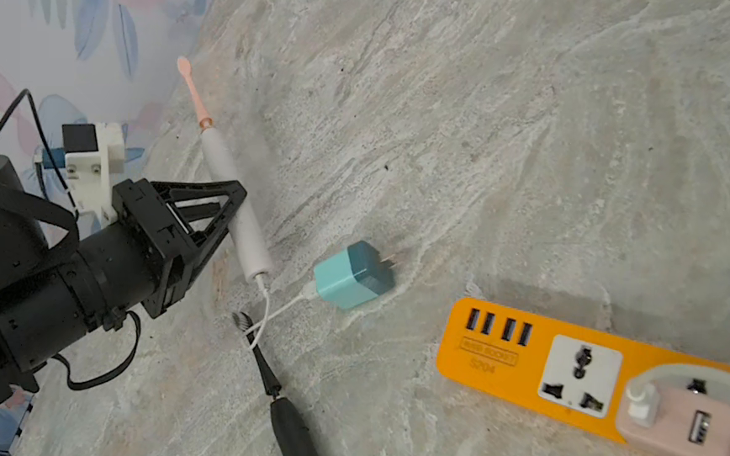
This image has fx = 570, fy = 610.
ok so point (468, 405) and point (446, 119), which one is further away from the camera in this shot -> Of point (468, 405) and point (446, 119), the one with the larger depth is point (446, 119).
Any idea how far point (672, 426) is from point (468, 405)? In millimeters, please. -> The actual distance between point (672, 426) and point (468, 405) is close to 137 mm.
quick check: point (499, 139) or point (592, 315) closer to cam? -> Of point (499, 139) and point (592, 315), nearest the camera position is point (592, 315).
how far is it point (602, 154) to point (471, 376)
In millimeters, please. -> The Euclidean distance from point (602, 154) to point (471, 376) measures 159 mm.
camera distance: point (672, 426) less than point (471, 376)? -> yes
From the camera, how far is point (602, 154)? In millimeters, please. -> Point (602, 154) lies at roughly 389 mm from the camera.
